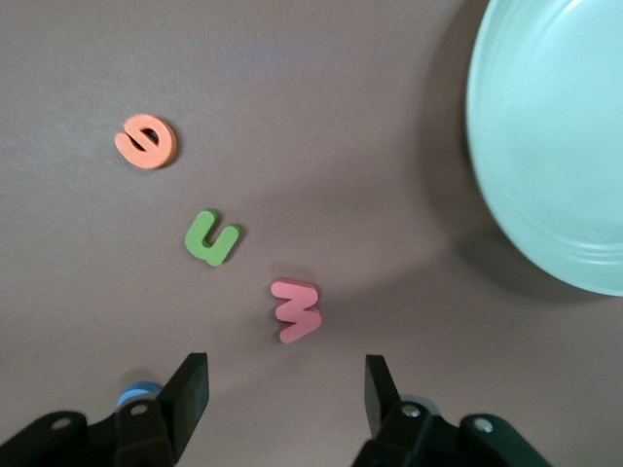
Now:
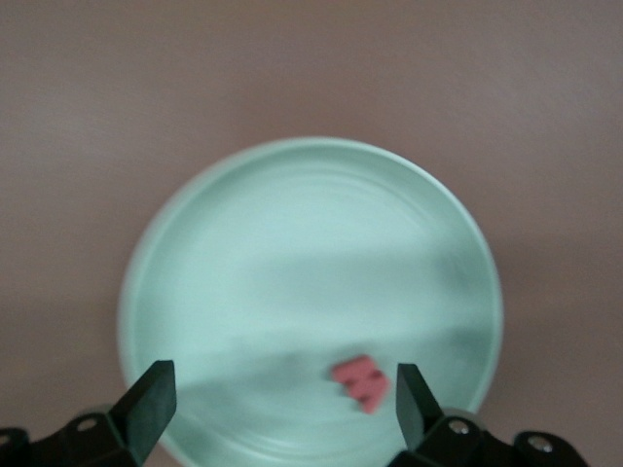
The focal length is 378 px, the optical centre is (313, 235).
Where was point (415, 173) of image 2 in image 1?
out of view
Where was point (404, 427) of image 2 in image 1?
on the gripper
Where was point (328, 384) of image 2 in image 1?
out of view
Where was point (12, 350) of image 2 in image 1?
[330, 229]
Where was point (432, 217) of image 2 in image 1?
out of view
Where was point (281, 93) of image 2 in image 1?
out of view
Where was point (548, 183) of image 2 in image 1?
out of view
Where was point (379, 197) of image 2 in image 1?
out of view
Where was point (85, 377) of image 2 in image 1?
[405, 237]
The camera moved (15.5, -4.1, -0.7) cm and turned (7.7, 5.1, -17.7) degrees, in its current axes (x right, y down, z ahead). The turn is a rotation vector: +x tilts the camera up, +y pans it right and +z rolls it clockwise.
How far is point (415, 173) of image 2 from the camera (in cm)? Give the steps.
In image 1: out of view, so can't triangulate
Estimated depth ≈ 19.4 cm
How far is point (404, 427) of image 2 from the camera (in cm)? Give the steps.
In image 1: it moves with the camera, so can't triangulate
Estimated depth ≈ 13.4 cm
